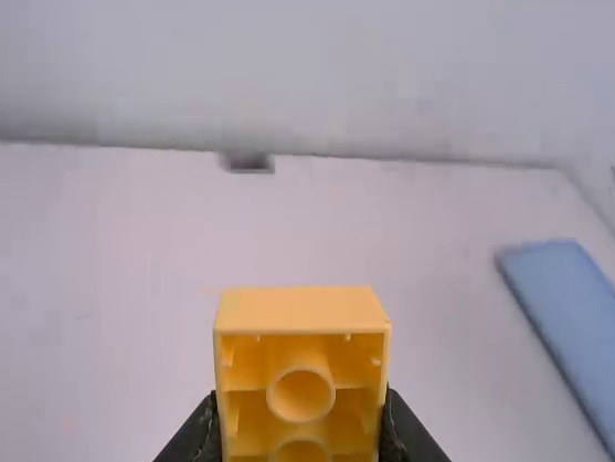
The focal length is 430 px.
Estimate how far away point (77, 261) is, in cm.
35.1
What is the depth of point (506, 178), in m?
0.798
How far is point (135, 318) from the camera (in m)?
0.348
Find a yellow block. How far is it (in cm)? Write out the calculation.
Position in the image: (303, 313)
Edge pixels: (218, 404), (384, 404)
Apparent span = 384 − 218 = 166 px
Actual span ≈ 3.2 cm
Distance from the camera = focal length × actual span / apparent span = 430 × 3.2 / 166 = 8.3 cm
